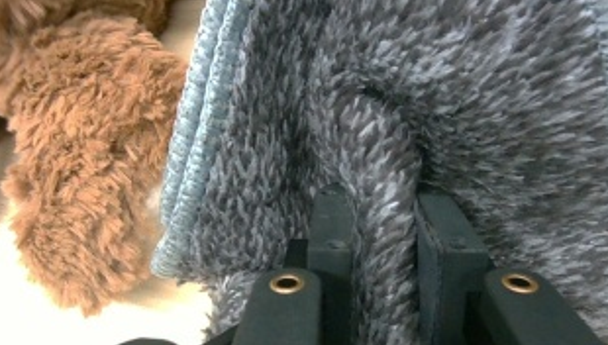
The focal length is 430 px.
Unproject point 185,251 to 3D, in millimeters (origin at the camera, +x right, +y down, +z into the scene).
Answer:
(-29, 19, 106)

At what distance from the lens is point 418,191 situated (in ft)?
0.327

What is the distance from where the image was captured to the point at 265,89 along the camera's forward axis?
94mm

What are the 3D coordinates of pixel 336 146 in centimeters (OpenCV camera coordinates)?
(0.8, -0.6, 9.7)

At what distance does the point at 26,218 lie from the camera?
164 mm

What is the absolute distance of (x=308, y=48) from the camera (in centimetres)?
9.5

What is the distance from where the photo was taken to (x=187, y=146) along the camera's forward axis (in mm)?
96

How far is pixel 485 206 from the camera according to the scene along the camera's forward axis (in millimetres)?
98

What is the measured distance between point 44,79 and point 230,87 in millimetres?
119

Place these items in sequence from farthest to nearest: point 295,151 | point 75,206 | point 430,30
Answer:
point 75,206 > point 295,151 > point 430,30

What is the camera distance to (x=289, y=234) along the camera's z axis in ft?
0.366

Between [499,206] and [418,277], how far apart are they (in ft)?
0.088

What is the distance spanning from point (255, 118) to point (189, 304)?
9.8 centimetres

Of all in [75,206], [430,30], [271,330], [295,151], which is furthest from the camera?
[75,206]

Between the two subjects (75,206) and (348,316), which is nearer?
(348,316)

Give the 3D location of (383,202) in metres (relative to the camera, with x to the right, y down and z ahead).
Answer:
(0.017, 0.007, 0.090)

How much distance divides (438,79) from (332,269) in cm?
4.3

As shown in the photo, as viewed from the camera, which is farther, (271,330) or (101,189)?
(101,189)

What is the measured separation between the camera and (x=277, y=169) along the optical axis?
102 mm

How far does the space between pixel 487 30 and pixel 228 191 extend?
6.3 centimetres

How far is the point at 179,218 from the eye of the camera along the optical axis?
0.327 feet
